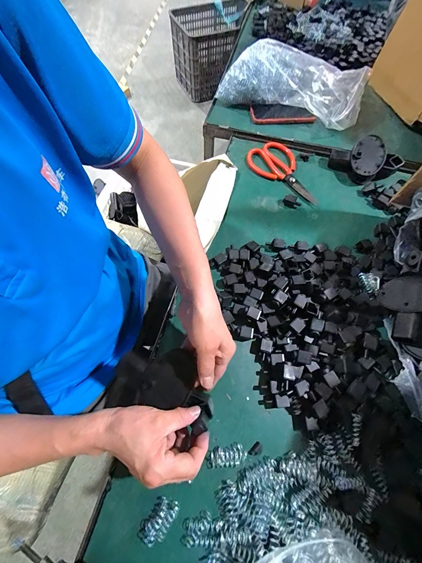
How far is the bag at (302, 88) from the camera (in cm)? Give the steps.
Edge pixels: (226, 71), (360, 108)
Physical size ≈ 34.9 cm
Apparent size = √((360 − 226)² + (108 − 71)²) = 139 px
Focal length ≈ 230 px
Distance from the camera = focal length × physical size ÷ apparent size = 230 × 34.9 ÷ 139 = 57.7 cm
